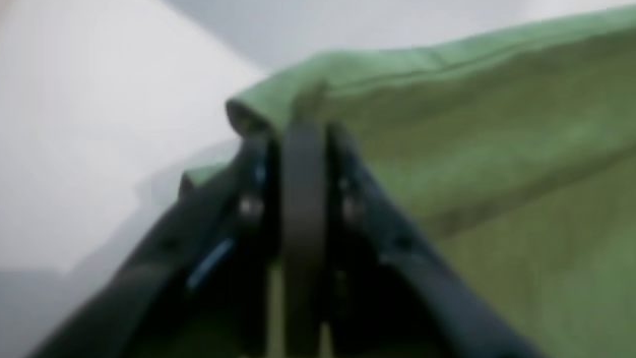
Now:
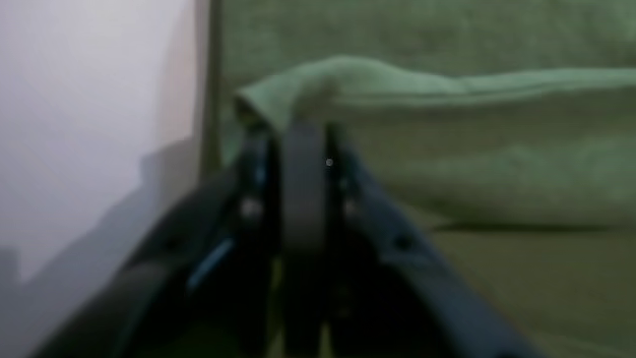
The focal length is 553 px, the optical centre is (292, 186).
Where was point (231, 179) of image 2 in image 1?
on the gripper
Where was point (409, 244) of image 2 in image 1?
on the gripper
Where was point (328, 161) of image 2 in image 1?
on the gripper
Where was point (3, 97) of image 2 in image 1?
out of view
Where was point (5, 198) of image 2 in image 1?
out of view
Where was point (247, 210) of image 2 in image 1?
on the gripper
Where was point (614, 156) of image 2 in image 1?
out of view
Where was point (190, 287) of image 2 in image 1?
on the gripper
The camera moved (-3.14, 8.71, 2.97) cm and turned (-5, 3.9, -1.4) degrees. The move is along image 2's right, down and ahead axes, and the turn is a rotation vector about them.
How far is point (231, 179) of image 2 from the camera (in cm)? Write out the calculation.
Match in image 1: it moves with the camera, so can't triangulate
Estimated depth ≈ 10.2 cm
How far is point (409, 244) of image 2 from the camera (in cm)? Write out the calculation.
Match in image 1: it moves with the camera, so can't triangulate
Estimated depth ≈ 8.6 cm
